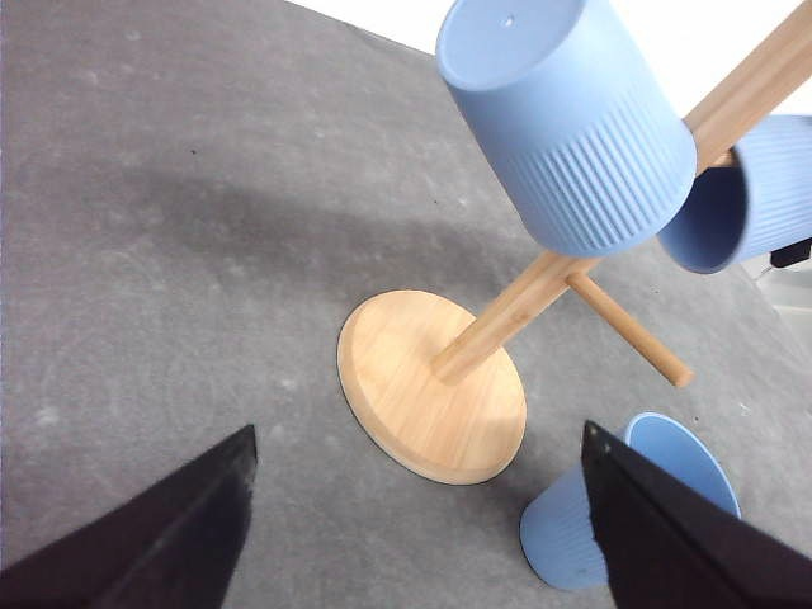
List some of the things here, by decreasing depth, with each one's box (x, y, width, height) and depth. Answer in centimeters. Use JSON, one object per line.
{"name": "wooden mug rack", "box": [337, 0, 475, 483], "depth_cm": 39.6}
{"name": "blue ribbed cup", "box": [520, 412, 221, 178], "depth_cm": 34.0}
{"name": "blue ribbed cup", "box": [436, 0, 261, 258], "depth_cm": 18.8}

